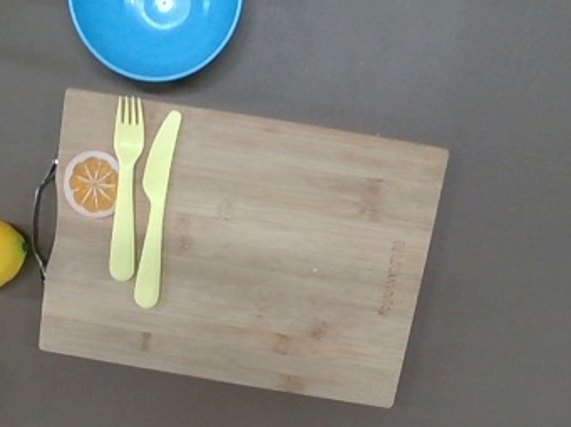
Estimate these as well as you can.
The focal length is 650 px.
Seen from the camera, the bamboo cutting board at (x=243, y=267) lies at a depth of 569 millimetres.
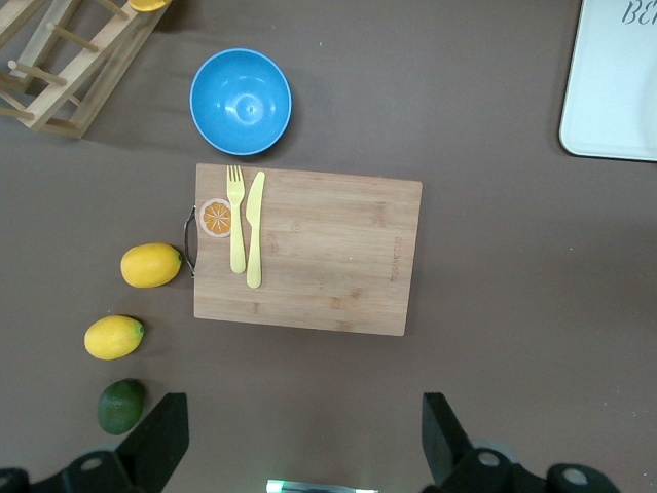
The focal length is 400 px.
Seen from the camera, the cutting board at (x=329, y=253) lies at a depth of 596 millimetres.
